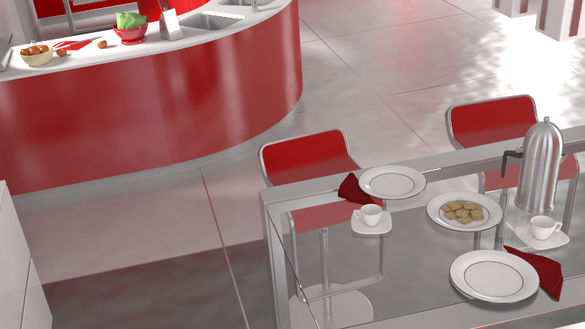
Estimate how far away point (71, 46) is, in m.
4.222
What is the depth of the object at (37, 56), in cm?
399.2
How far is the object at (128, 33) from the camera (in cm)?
411.9
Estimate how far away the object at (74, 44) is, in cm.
424.1
